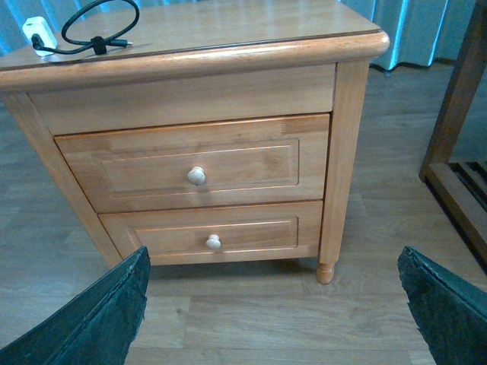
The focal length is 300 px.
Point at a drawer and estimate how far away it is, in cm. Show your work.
Location: (272, 231)
Endpoints: (113, 241), (320, 228)
Apparent size = √((320 − 113)² + (241 − 228)²) = 207 px
True size ≈ 36.7 cm
Distance from the camera = focal length × true size ÷ apparent size = 300 × 36.7 ÷ 207 = 53.2 cm
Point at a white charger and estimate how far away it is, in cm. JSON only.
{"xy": [34, 26], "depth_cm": 35.1}
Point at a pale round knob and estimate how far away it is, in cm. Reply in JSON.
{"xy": [196, 178], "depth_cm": 42.2}
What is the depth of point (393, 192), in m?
0.833
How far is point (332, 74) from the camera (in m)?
0.347
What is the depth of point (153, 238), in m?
0.537
